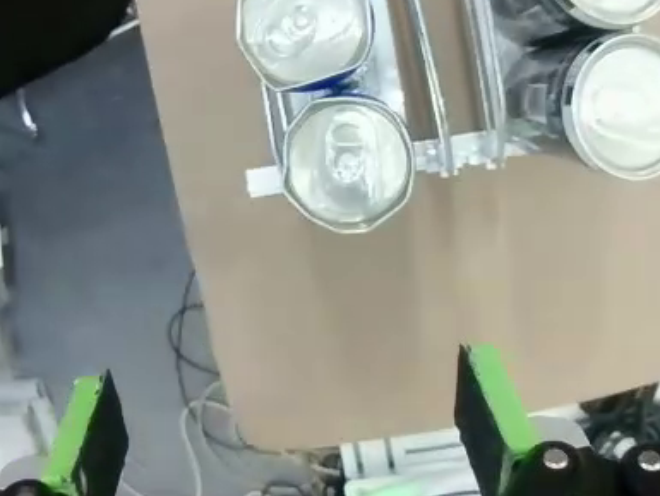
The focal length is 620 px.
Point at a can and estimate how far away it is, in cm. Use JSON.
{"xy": [304, 7], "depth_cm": 22.6}
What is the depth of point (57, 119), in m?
1.403
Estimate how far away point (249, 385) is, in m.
0.408
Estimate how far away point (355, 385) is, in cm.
39.3
